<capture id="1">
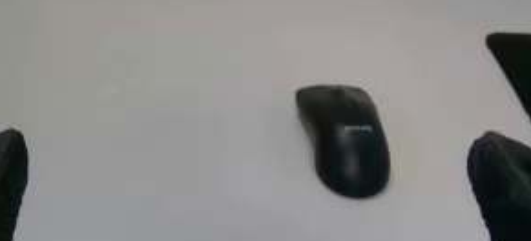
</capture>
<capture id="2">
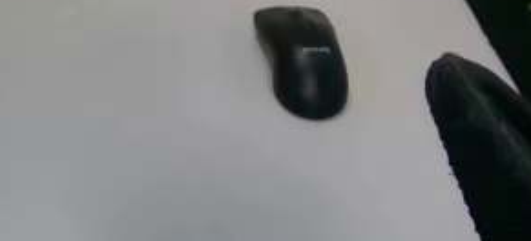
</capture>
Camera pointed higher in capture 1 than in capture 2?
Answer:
yes
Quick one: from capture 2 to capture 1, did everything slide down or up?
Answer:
down
